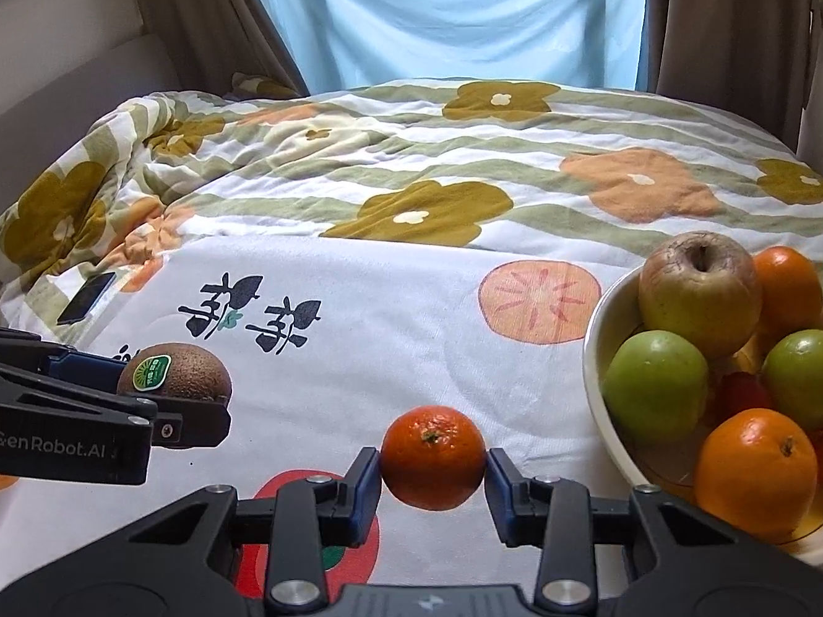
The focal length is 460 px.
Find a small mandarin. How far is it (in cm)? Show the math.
Pixel: (434, 457)
Edge pixels: (431, 510), (434, 405)
Apparent size = √((434 − 431)² + (510 − 405)²) = 105 px
True size ≈ 3.2 cm
Depth = focal length × true size / apparent size = 460 × 3.2 / 105 = 14.0 cm
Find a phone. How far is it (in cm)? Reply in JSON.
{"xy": [87, 297], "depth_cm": 69.6}
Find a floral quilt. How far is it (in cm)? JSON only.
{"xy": [423, 155], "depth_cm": 86.4}
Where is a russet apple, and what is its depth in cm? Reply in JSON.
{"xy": [698, 291], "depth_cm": 19.6}
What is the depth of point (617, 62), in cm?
118.3
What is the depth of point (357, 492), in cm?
10.4
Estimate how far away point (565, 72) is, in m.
1.258
